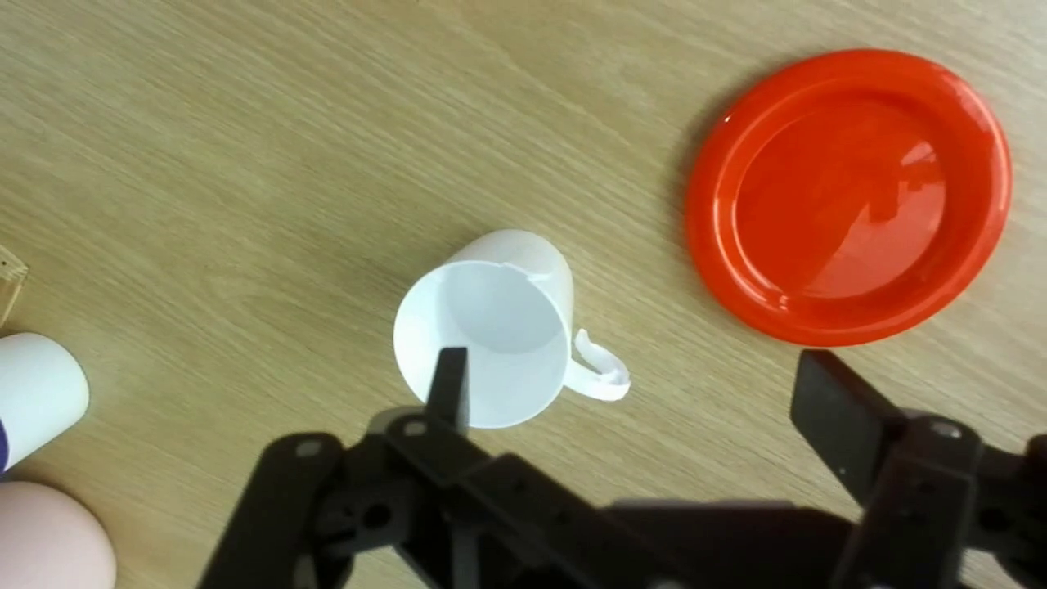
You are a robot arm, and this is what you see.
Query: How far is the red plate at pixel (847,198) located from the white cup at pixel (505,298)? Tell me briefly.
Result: About 17 cm apart.
